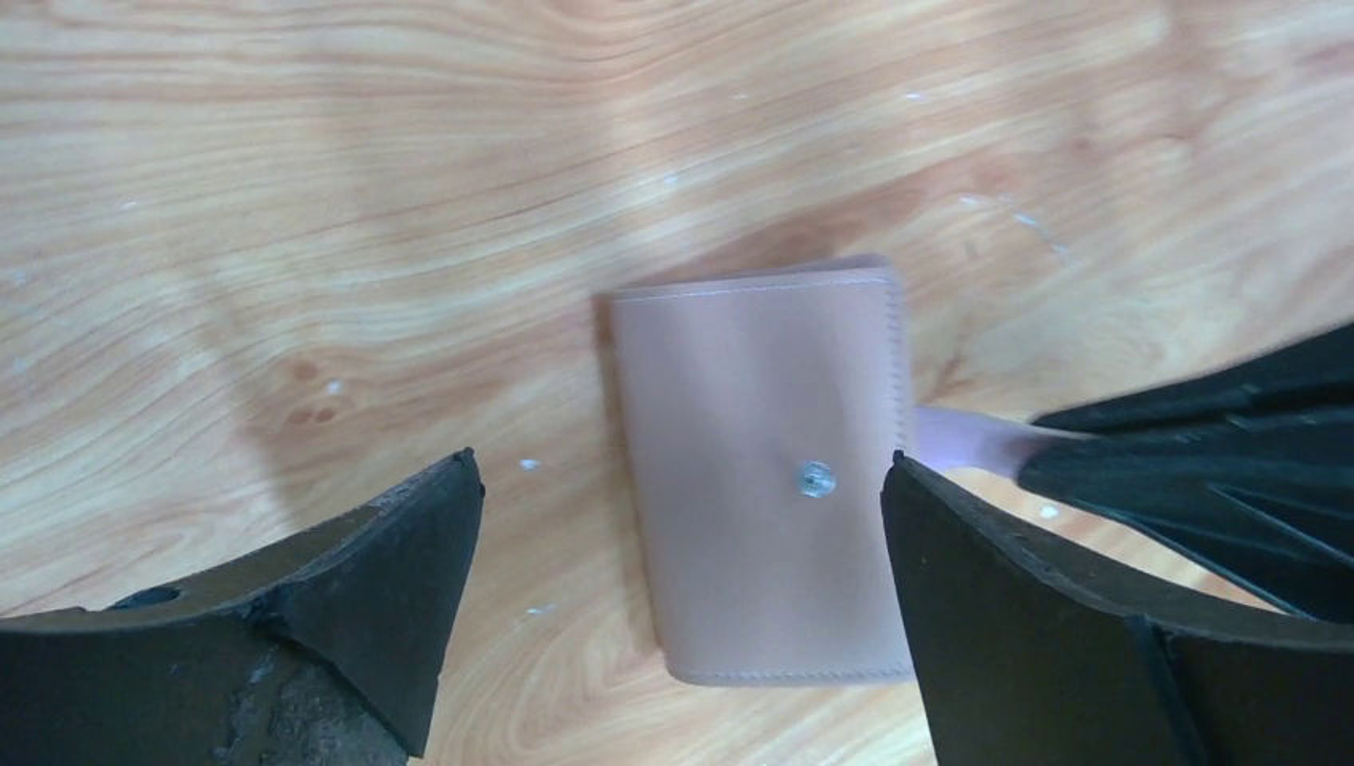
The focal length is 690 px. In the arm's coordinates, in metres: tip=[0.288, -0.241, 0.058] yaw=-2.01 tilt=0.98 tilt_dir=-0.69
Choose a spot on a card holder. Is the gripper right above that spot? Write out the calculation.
Card holder: pixel (759, 351)
Where the gripper would land: (631, 459)
Gap right in the picture ≈ 0.026 m
Gap up in the picture ≈ 0.029 m
Picture right, in the arm's axes = (cos(yaw), sin(yaw)) = (cos(-2.01), sin(-2.01)) = (-0.425, -0.905)
Picture up, in the arm's axes = (-sin(yaw), cos(yaw)) = (0.905, -0.425)
Move = gap right × picture right + gap up × picture up = 0.026 × (-0.425, -0.905) + 0.029 × (0.905, -0.425) = (0.015, -0.036) m
Goal = tip + move = (0.288, -0.241) + (0.015, -0.036) = (0.303, -0.277) m
Length of the move = √(0.015² + (-0.036)²) = 0.039 m
Lined up (within 0.02 m)? 0.039 ≥ 0.02, so no
